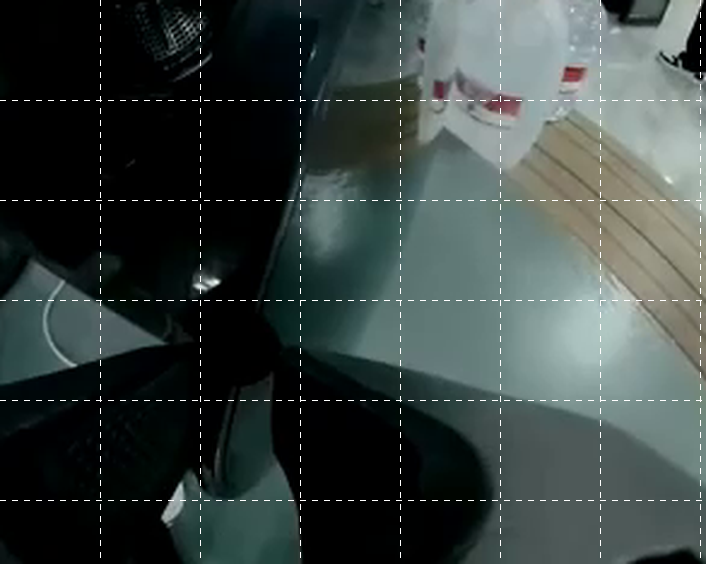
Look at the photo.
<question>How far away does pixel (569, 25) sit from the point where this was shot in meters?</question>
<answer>~0.665 metres</answer>
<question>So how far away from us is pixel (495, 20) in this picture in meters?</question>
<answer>~0.663 metres</answer>
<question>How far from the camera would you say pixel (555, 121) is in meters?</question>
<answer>~1.052 metres</answer>
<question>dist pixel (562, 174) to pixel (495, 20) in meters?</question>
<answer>~0.488 metres</answer>
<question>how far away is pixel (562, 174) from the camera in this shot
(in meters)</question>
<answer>~0.984 metres</answer>
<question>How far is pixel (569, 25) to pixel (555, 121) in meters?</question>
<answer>~0.413 metres</answer>
